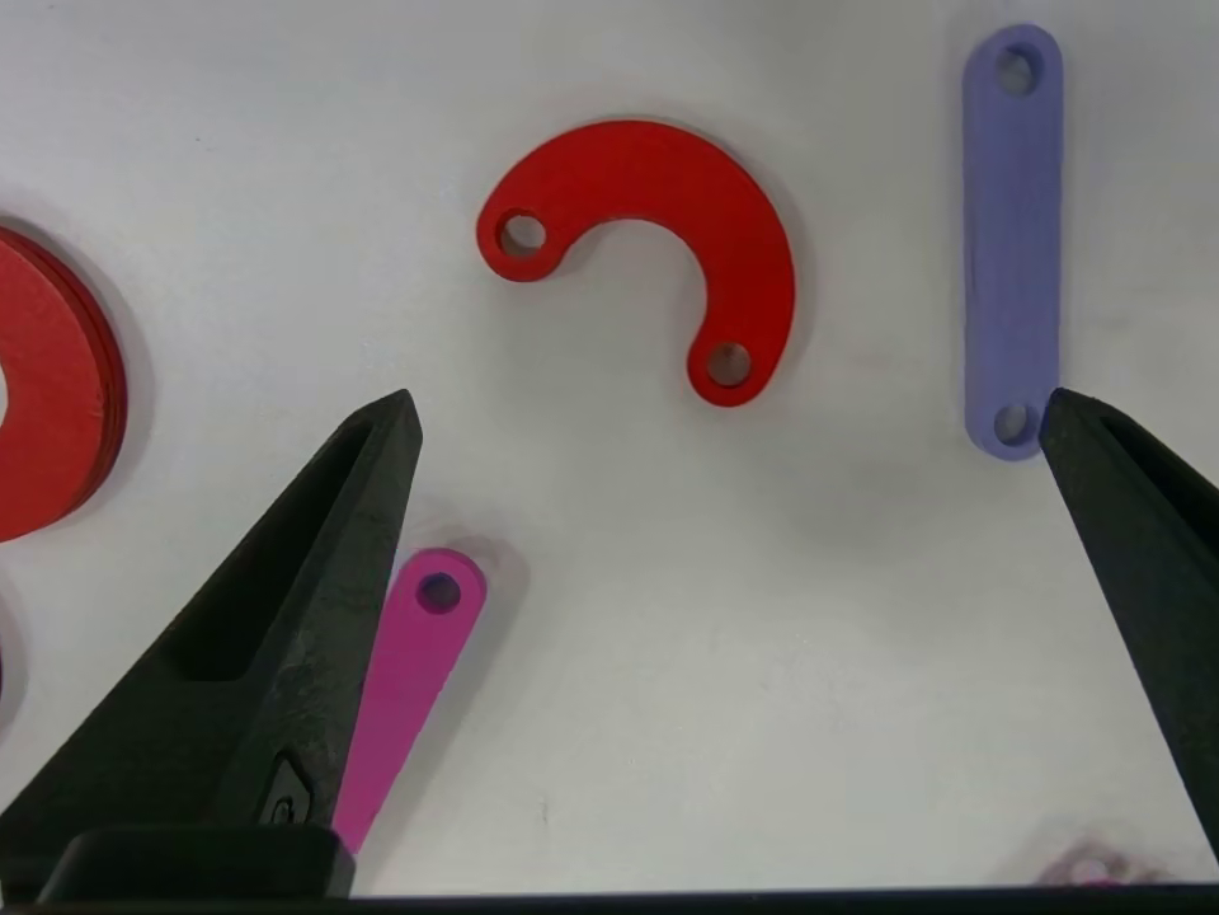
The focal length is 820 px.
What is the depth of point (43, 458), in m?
0.173
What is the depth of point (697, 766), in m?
0.202
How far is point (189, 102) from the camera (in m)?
0.167
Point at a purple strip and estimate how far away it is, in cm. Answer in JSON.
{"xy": [1012, 242], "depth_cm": 16.7}
